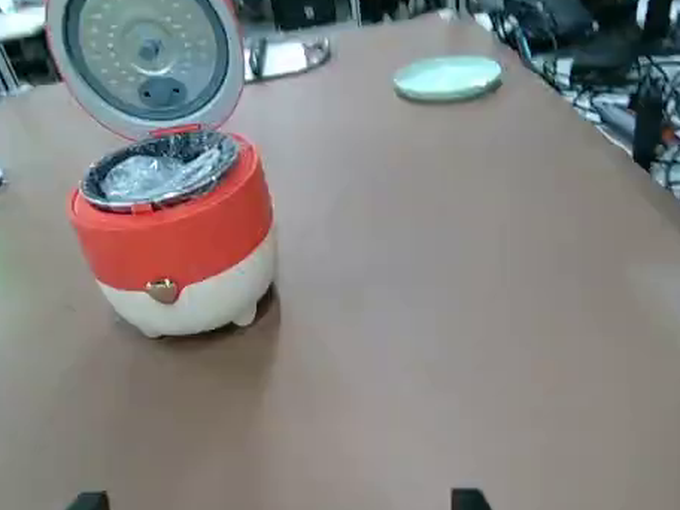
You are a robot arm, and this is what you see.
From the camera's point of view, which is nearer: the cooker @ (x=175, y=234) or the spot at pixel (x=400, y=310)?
The cooker @ (x=175, y=234) sits closer.
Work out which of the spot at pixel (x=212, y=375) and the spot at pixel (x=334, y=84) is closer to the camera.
Pretty sure it's the spot at pixel (x=212, y=375).
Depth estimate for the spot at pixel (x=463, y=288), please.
It's 56.9 cm away.
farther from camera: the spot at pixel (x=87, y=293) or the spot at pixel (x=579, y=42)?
The spot at pixel (x=579, y=42).
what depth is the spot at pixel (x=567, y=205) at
Maybe 67.2 cm.
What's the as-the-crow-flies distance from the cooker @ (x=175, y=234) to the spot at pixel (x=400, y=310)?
Best guess: 22.2 cm.
